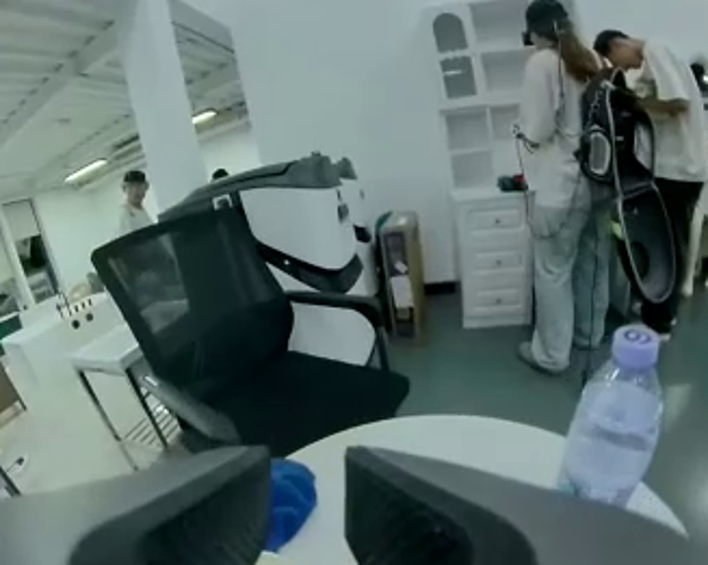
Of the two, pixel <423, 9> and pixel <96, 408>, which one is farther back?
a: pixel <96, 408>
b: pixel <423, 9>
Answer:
b
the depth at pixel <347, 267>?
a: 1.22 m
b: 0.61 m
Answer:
a
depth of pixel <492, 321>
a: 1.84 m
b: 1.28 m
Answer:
a
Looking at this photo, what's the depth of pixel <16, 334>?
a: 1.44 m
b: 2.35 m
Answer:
b
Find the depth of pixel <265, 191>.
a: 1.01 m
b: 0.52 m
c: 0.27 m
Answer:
a
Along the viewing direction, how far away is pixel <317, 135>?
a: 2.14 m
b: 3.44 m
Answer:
a
